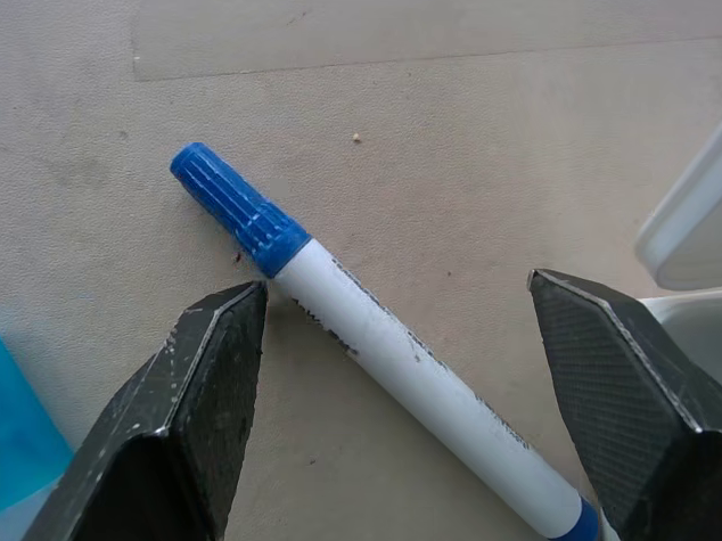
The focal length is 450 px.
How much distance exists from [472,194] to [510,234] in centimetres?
1.5

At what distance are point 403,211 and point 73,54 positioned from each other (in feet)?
0.30

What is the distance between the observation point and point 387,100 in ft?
0.41

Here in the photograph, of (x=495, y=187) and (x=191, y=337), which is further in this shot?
(x=495, y=187)

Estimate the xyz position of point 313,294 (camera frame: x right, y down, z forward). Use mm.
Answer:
(-10, 5, 98)

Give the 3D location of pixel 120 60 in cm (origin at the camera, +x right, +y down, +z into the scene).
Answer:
(-6.2, -5.4, 11.4)

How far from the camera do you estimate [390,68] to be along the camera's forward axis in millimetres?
127

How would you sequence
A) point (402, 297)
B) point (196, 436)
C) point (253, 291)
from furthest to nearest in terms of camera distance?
point (402, 297), point (253, 291), point (196, 436)

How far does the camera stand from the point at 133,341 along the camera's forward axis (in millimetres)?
100

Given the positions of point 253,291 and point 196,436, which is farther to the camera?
point 253,291

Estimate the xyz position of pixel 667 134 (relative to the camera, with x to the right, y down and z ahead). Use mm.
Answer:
(99, -44, 143)

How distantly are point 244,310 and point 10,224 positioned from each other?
0.207 ft

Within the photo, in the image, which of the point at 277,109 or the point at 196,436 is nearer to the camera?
the point at 196,436

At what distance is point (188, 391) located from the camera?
6.1 cm

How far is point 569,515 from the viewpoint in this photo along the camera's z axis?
10.0 centimetres

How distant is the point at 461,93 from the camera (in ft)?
0.43

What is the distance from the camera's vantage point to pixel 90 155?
4.23 inches

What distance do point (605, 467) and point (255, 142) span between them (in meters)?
0.10

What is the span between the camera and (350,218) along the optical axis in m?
0.12

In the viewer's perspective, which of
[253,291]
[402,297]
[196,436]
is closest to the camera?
[196,436]

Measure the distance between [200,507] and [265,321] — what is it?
4.9cm

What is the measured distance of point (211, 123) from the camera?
114 mm

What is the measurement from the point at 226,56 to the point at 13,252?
2.77 inches
